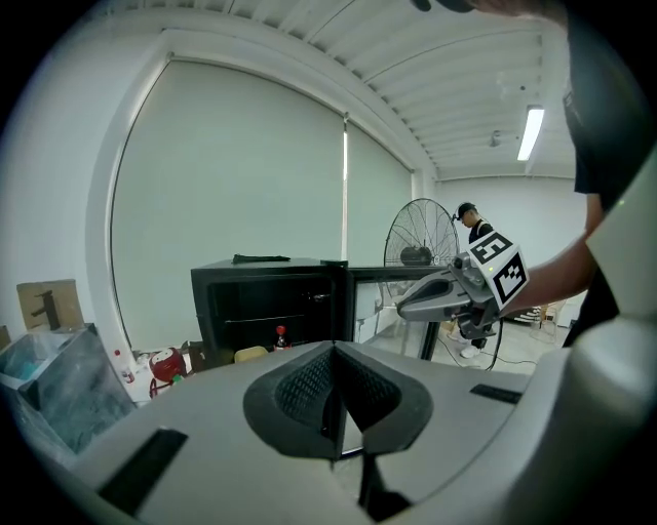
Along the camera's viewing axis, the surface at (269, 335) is 50.2 cm out.
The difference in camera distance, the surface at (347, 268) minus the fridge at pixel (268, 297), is -8.0 cm.
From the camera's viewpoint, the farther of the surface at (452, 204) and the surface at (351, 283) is the surface at (452, 204).
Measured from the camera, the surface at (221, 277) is 33.6 cm away.
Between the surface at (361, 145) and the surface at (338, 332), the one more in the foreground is the surface at (338, 332).
